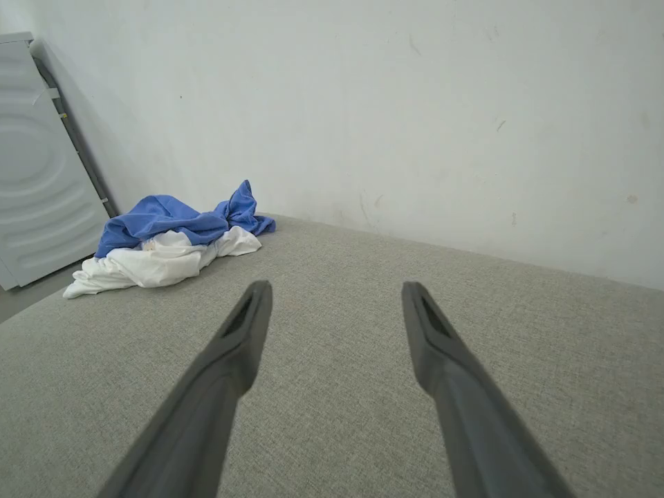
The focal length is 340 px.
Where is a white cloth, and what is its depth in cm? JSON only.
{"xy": [169, 260], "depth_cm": 38.6}
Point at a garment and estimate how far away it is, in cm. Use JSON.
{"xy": [135, 223], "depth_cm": 41.1}
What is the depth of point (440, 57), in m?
0.439
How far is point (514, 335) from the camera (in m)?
0.262
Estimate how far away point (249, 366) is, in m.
0.083
